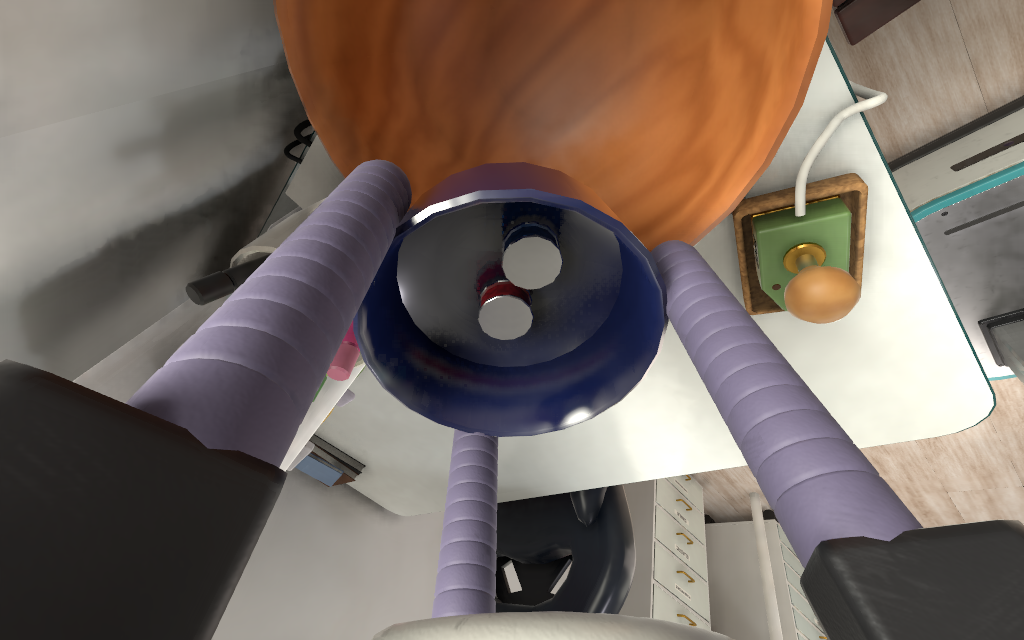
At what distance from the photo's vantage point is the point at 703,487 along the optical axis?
1.897 meters

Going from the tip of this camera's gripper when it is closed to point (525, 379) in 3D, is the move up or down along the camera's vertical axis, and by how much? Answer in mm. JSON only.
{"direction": "down", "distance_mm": 36}

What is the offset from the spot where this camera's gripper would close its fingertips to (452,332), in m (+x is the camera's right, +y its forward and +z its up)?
(-0.024, 0.019, -0.016)

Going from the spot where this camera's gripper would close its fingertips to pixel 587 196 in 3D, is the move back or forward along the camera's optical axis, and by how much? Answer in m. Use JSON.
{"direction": "back", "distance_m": 0.037}

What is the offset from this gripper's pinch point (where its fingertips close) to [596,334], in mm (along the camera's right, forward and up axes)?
(33, 15, -17)

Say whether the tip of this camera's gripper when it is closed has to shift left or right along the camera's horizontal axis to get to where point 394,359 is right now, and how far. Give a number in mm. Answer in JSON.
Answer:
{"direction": "left", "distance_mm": 40}

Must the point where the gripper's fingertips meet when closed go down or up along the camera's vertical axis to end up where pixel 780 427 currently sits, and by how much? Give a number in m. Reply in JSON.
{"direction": "down", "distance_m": 0.030}

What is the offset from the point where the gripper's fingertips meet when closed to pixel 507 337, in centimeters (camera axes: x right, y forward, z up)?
(-0.2, 0.8, -1.8)

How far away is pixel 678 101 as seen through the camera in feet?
0.613

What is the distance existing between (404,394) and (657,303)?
0.278 ft

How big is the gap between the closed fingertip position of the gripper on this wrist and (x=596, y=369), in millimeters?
43

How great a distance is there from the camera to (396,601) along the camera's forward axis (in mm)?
1032

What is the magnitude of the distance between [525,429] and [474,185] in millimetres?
88

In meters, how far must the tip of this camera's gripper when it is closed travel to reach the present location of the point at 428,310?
0.035

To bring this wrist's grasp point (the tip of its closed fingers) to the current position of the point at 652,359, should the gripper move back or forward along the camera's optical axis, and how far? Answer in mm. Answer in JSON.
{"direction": "back", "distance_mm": 18}

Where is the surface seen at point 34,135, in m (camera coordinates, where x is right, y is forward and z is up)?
(-0.237, 0.197, 0.092)

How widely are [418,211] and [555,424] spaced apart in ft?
0.289

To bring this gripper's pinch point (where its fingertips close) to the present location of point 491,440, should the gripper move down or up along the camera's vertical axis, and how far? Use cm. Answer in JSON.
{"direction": "down", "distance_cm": 5.5}

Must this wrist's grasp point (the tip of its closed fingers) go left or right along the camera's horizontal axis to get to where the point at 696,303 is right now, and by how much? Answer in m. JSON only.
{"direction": "right", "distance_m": 0.046}

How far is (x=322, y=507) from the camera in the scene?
1.001 m
